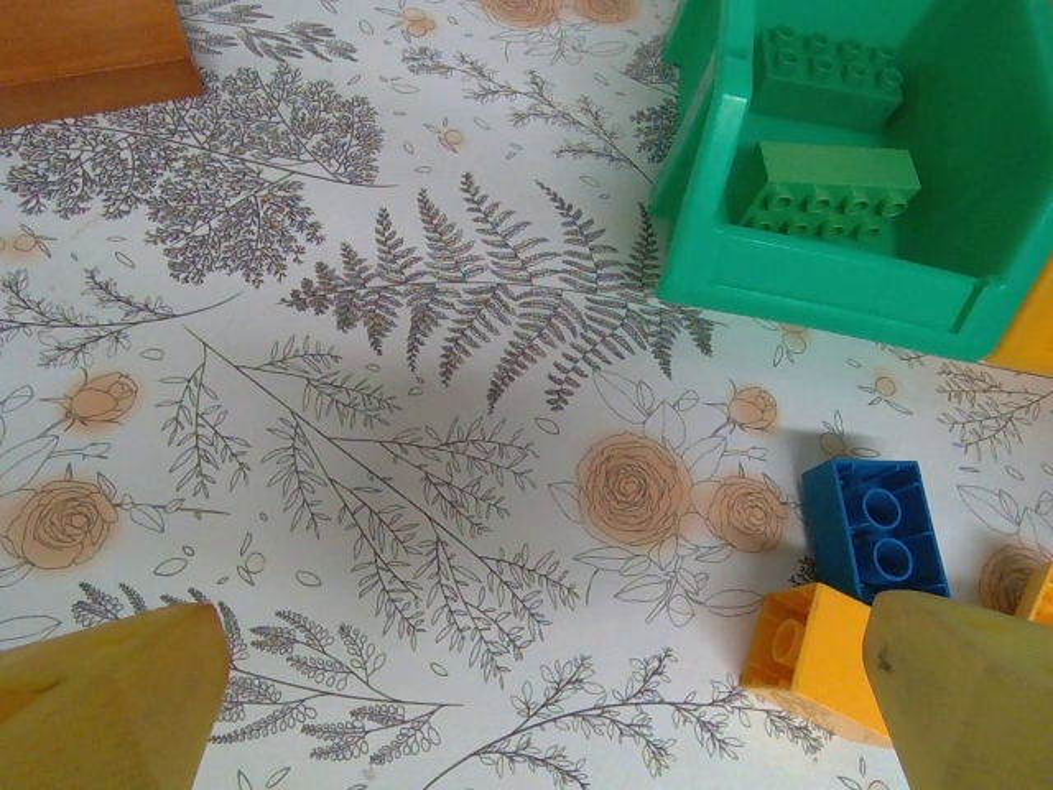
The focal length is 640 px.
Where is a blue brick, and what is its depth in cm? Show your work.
Location: (867, 522)
Opposite edges: (812, 547), (930, 518)
Size in pixels = sqrt((930 - 812)^2 + (547 - 518)^2) = 122 px
Physical size ≈ 3.8 cm
Distance from the camera = focal length * physical size / size in pixels = 640 * 3.8 / 122 = 19.9 cm
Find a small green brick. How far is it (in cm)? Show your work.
Location: (813, 78)
Opposite edges: (819, 124), (834, 42)
Size in pixels = sqrt((834 - 819)^2 + (124 - 42)^2) = 83 px
Physical size ≈ 3.8 cm
Distance from the camera = focal length * physical size / size in pixels = 640 * 3.8 / 83 = 29.3 cm
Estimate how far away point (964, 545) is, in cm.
22.8
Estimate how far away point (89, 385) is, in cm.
20.5
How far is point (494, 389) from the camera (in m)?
0.225
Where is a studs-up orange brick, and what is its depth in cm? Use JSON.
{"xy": [807, 654], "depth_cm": 17.4}
